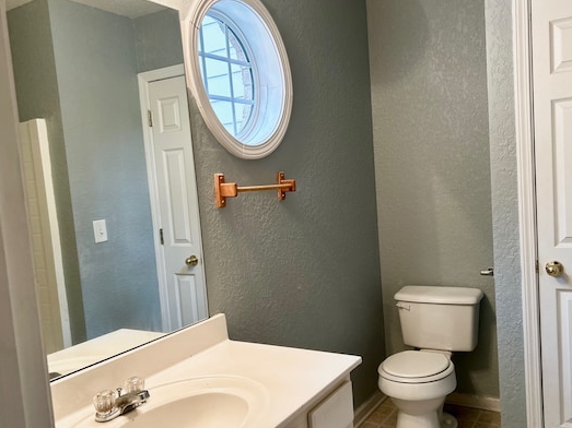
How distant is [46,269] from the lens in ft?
4.26

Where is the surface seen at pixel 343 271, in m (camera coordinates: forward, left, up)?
(2.63, -0.30, -0.29)

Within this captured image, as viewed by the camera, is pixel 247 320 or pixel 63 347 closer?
pixel 63 347

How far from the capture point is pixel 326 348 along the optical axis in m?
2.45

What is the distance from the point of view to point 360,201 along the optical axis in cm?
283

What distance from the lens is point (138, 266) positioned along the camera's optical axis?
155cm

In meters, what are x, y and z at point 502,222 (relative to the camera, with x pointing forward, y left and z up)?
(2.14, -0.91, -0.03)

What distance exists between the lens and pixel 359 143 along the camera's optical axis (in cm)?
283

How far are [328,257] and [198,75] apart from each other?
112 centimetres

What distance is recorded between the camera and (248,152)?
6.38ft

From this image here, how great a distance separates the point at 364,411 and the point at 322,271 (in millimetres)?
946

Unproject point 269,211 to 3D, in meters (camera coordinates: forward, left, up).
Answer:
(2.07, 0.06, 0.01)

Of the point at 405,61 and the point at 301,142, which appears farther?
the point at 405,61

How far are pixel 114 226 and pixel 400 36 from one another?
206cm

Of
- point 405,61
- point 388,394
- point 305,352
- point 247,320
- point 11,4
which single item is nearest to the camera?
point 11,4

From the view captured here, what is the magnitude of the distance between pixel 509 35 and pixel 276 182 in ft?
3.63

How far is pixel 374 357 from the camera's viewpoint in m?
2.95

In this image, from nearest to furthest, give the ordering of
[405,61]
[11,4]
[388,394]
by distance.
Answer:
[11,4], [388,394], [405,61]

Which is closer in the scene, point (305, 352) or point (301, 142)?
point (305, 352)

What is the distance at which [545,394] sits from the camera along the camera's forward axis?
213 centimetres

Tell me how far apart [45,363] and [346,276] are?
2236mm

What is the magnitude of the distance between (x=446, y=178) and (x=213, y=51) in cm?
153

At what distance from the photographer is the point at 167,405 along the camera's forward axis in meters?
1.34
